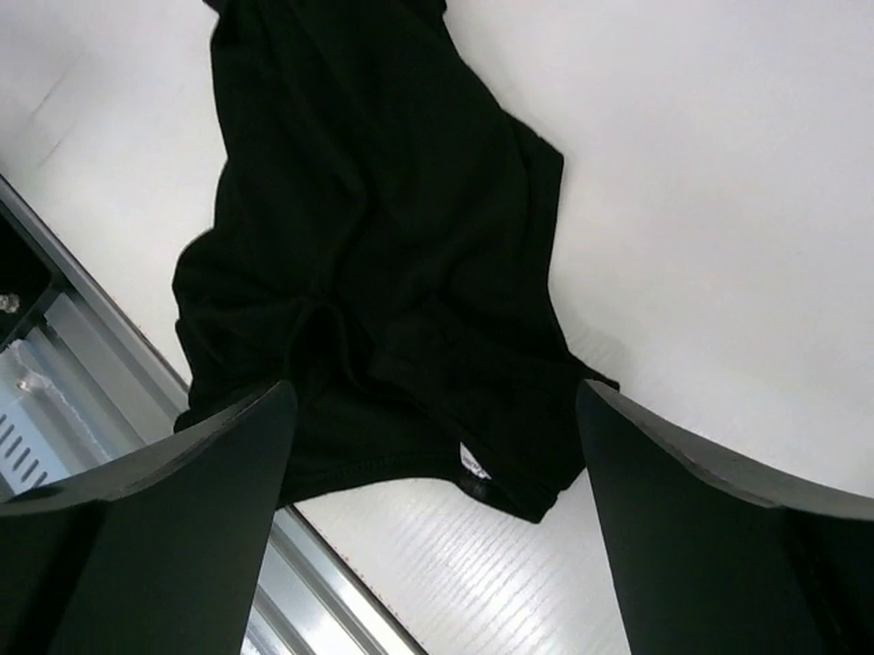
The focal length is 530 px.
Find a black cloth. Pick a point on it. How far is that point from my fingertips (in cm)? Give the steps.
Where the fingertips would meet: pixel (433, 397), depth ≈ 14.9 cm
Black cloth: pixel (369, 269), depth ≈ 28.9 cm
Ahead = object depth - fingertip depth = 28.9 - 14.9 = 14.0 cm
Right of the fingertips ≈ -3.6 cm
Down from the fingertips ≈ -5.3 cm
Straight-line distance = √(ahead² + right² + down²) = √(14.0² + (-3.6)² + (-5.3)²) = 15.4 cm
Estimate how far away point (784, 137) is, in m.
0.255
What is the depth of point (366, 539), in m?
0.274
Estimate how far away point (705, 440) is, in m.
0.100
